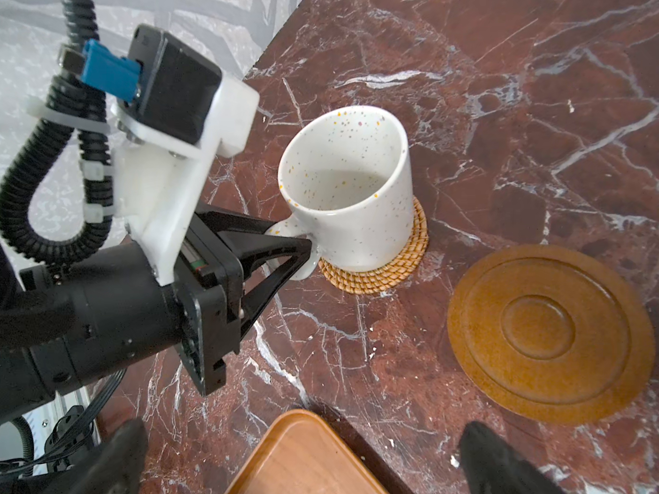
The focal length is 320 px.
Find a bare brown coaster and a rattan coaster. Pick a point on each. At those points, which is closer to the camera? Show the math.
Bare brown coaster: at (550, 332), depth ≈ 21.1 cm
Rattan coaster: at (376, 277), depth ≈ 27.8 cm
Depths: 21.1 < 27.8
Closer: bare brown coaster
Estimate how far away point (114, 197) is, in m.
0.133
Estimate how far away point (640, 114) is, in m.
0.231
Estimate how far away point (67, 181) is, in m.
0.475
